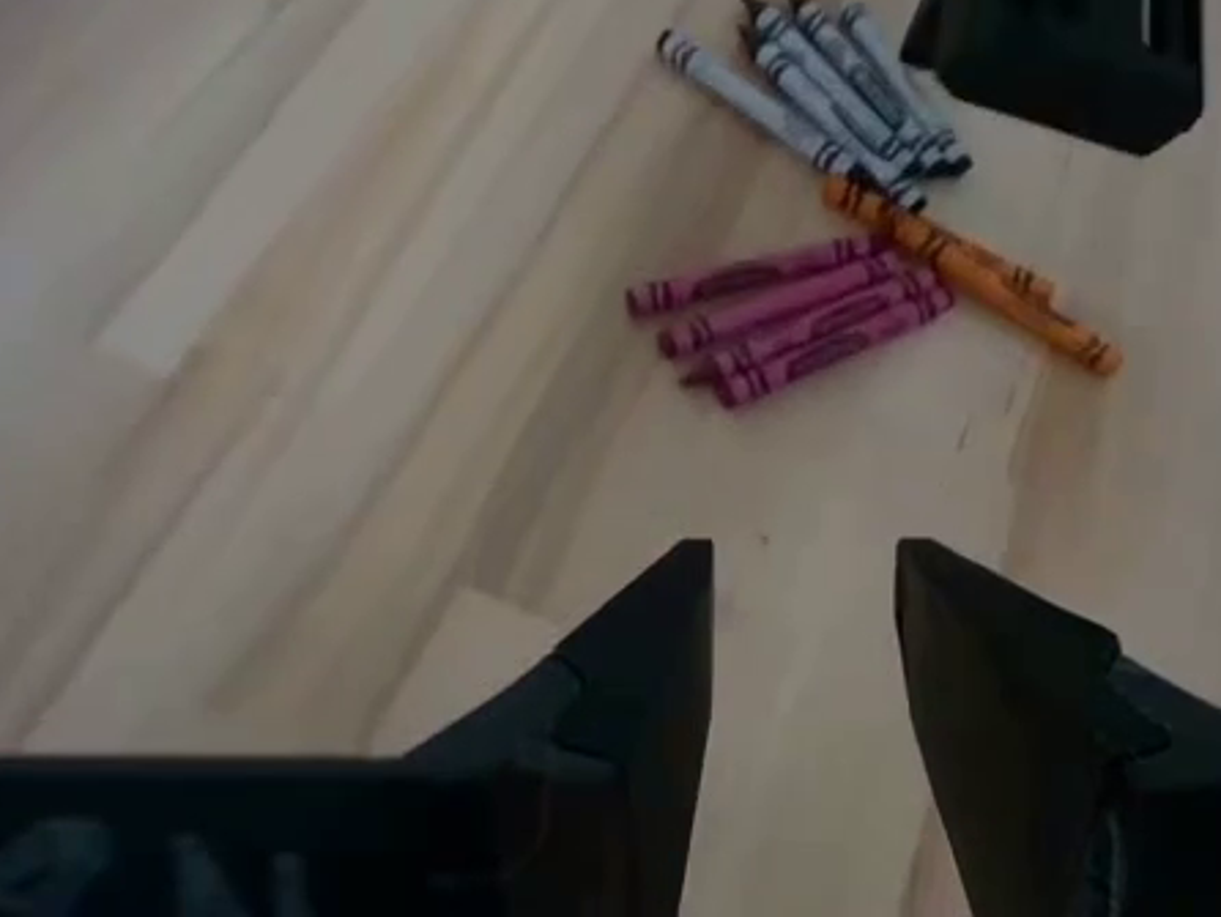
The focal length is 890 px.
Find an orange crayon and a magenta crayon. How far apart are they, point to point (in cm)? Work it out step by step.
Orange crayon: pixel (937, 247), depth: about 27.9 cm
Magenta crayon: pixel (737, 277), depth: about 27.1 cm
Gap in the image plane: about 6.4 cm
Depth gap = 27.9 - 27.1 = 0.8 cm
Straight-line distance = sqrt(gap in the image plane^2 + depth gap^2) = sqrt(6.4^2 + 0.8^2) = 6.4 cm
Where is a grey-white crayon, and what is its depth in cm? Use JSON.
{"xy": [858, 26], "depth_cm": 31.9}
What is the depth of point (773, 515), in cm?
25.0
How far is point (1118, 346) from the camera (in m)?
0.291
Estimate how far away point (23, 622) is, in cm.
21.0
